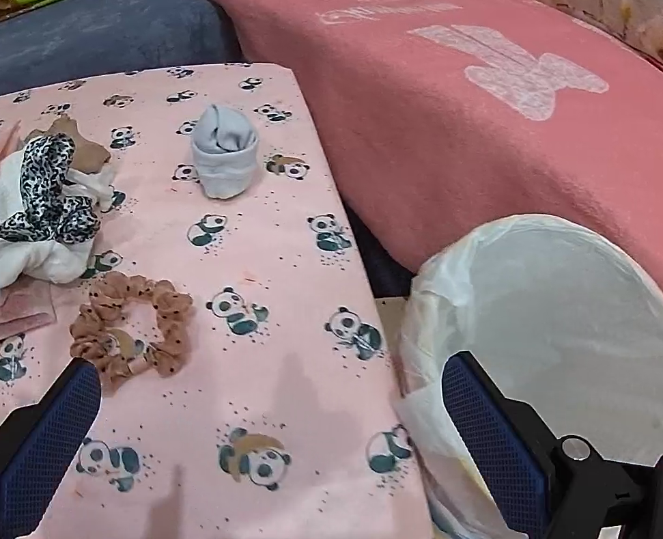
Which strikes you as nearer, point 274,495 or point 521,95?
point 274,495

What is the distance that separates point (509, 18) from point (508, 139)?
16.27 inches

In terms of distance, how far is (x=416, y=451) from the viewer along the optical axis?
20.1 cm

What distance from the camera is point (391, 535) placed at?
17.1 centimetres

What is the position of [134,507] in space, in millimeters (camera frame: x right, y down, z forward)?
(-89, 116, 163)

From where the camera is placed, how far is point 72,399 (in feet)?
0.28

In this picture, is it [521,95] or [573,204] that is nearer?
[573,204]

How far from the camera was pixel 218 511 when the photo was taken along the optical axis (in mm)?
170

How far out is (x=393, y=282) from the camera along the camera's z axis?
0.55m

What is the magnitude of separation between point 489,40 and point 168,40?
523mm

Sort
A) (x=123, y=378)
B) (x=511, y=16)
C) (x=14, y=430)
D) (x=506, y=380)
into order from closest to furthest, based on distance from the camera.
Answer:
(x=14, y=430)
(x=123, y=378)
(x=506, y=380)
(x=511, y=16)

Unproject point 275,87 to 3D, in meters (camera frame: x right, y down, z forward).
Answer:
(-0.056, -0.194, 0.420)

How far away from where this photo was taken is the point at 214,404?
0.20 m

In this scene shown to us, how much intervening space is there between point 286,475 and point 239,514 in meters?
0.03

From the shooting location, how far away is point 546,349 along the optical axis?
37.9cm

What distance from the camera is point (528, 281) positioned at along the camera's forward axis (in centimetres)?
34.5

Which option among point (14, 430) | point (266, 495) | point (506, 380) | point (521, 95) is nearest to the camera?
point (14, 430)

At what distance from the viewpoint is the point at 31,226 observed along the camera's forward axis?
198 mm

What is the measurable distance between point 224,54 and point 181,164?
50.5 cm

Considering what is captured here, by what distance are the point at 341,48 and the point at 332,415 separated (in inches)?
16.23

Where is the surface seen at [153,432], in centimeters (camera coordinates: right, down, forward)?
(-8.6, 8.3, 18.9)

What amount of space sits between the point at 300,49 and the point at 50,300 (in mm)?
450

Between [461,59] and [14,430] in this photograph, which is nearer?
[14,430]
